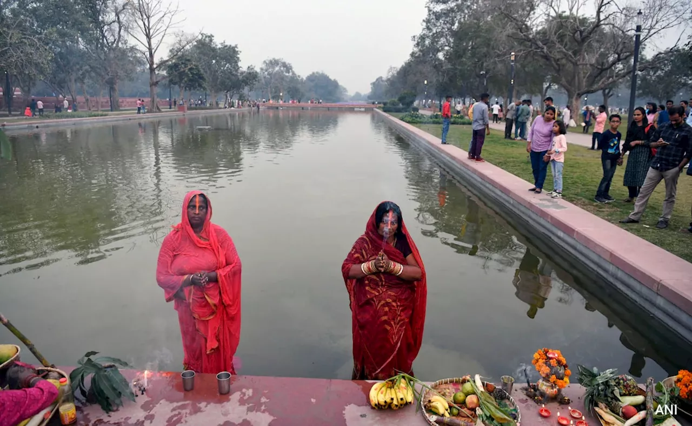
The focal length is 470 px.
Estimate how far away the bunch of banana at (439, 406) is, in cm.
250.4
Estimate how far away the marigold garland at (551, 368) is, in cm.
263.1
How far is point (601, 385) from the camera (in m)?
2.555
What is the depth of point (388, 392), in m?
2.553
